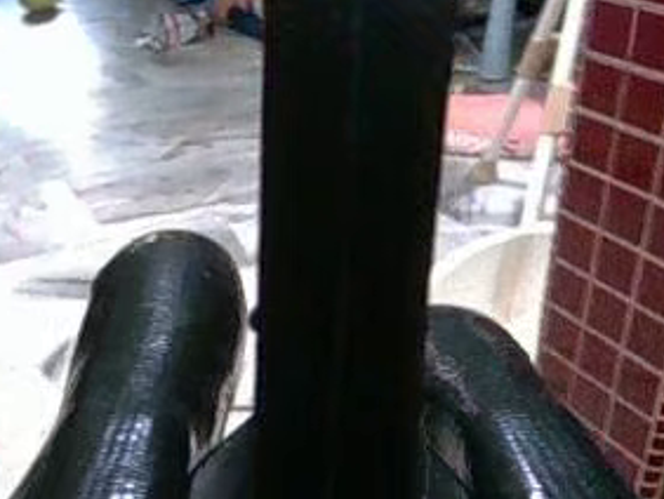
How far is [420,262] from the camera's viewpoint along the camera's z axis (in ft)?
0.217

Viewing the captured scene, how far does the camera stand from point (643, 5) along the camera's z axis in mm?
793

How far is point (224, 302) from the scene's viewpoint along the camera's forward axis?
0.100 metres

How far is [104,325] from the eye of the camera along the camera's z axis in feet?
0.287
